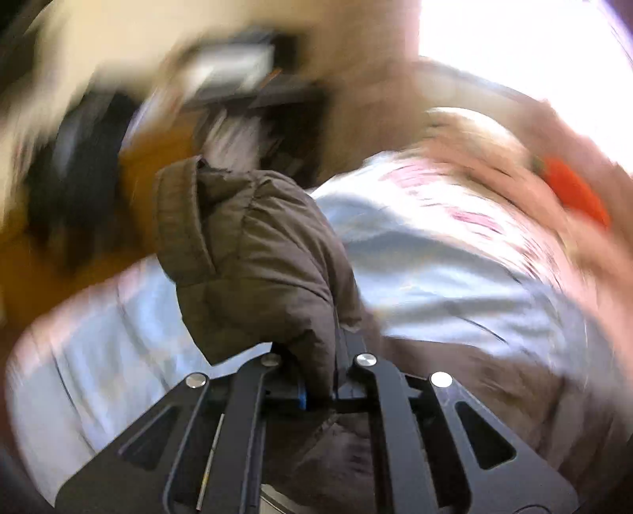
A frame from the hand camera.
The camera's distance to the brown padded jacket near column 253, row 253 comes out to 8 centimetres.
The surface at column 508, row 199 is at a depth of 66 centimetres.
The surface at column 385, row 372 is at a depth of 7 centimetres.
